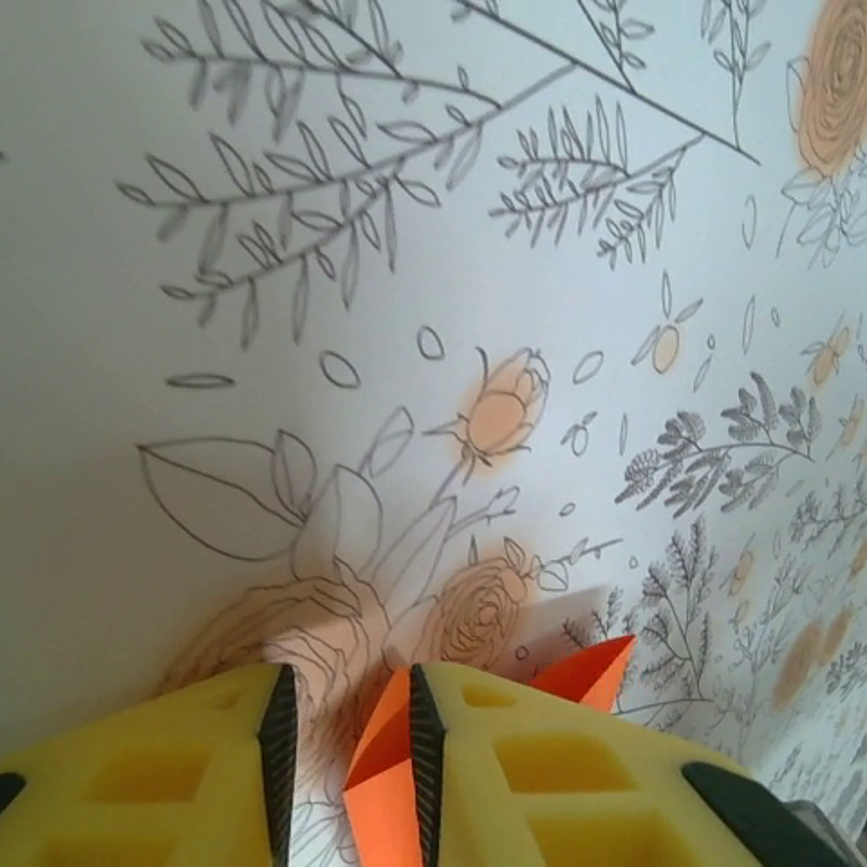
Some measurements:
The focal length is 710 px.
Relative to the jaws and in their own frame, the drawn rose at pixel [853, 35] is 105 millimetres right, 83 millimetres up and 99 millimetres forward.
For the fingers to line up with the bright orange paper plane at pixel [380, 781], the hand should shift 4 millimetres right.
In the gripper's camera frame, the direction toward the bright orange paper plane at pixel [380, 781] is down.
